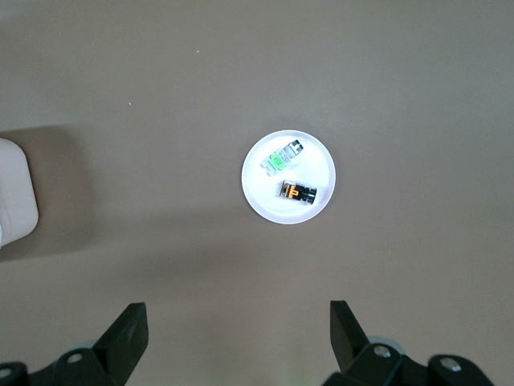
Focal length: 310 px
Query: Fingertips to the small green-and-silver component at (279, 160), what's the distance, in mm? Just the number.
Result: 450
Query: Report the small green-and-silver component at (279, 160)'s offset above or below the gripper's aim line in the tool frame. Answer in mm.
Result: up 74
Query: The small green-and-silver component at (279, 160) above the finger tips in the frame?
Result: yes
